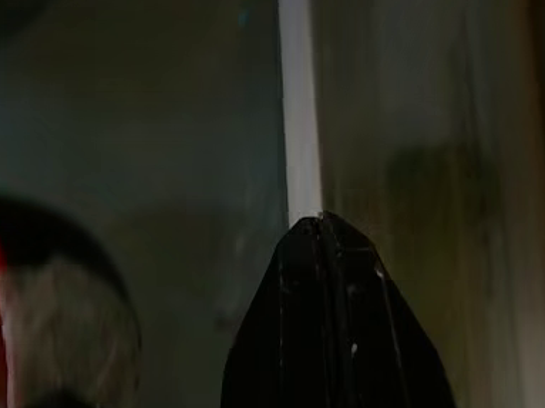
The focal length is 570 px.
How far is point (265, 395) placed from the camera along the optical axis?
0.235 ft

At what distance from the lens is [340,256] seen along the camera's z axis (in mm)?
88

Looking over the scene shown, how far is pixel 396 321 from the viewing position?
7.8 centimetres

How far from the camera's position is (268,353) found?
2.99 inches
